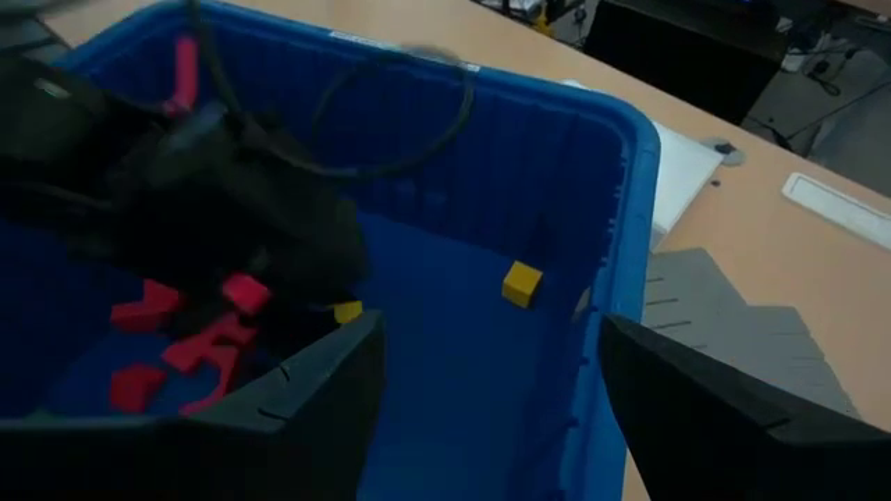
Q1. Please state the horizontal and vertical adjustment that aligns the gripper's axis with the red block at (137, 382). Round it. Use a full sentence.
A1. The lateral and vertical move bringing the gripper in line with the red block at (137, 382) is 27 cm to the left and 18 cm down.

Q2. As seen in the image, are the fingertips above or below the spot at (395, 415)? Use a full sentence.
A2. The fingertips appear above the spot at (395, 415) in the image.

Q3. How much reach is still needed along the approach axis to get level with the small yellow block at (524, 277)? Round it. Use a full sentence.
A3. The gripper's remaining advance to be level with the small yellow block at (524, 277) is 31 cm.

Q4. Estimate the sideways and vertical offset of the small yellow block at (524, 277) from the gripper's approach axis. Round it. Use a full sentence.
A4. The alignment correction needed for the small yellow block at (524, 277) in the gripper's own frame is 6 cm to the right and 12 cm down.

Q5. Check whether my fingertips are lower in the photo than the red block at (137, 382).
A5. No.

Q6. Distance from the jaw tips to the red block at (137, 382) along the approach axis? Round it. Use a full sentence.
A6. For the fingertips to be even with the red block at (137, 382), the arm must advance 21 cm.

